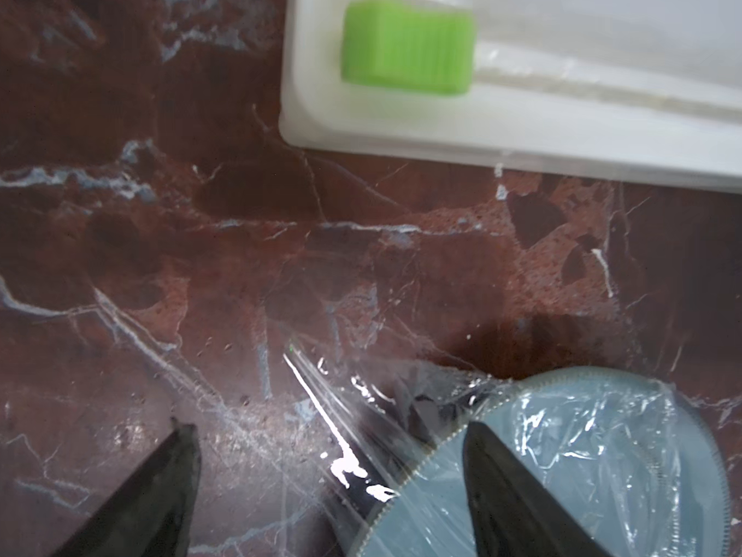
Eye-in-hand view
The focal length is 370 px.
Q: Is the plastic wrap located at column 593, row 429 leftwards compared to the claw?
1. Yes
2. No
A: 2
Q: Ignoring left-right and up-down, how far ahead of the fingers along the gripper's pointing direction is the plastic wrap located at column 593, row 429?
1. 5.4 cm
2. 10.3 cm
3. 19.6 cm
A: 1
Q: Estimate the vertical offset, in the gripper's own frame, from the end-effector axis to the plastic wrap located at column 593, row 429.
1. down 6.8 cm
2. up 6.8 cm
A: 1
